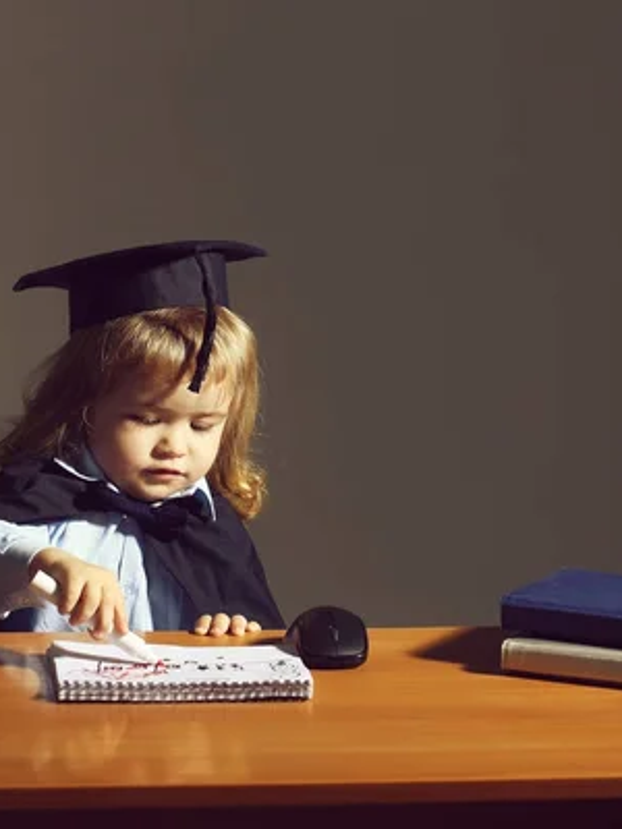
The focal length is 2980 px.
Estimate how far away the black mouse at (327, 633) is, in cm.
257.9
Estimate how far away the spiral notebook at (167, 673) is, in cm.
247.4
